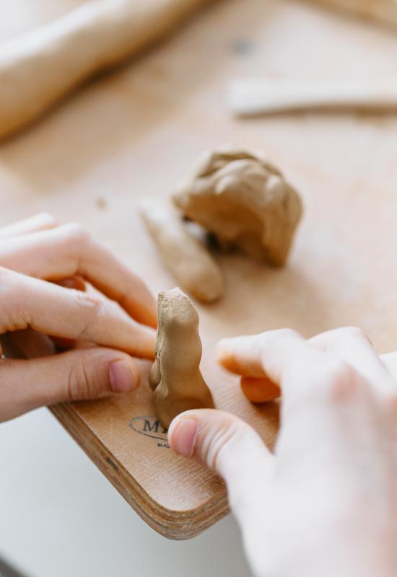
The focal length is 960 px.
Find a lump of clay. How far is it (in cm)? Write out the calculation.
Position in the image: (178, 359)
Edges: (168, 425), (175, 288)
Size in pixels = sqrt((175 - 168)**2 + (425 - 288)**2) = 137 px
Physical size ~ 5.3 cm
Distance = focal length * physical size / size in pixels = 960 * 5.3 / 137 = 37.1 cm
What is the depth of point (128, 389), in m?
0.398
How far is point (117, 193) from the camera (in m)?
0.515
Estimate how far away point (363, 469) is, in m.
0.301
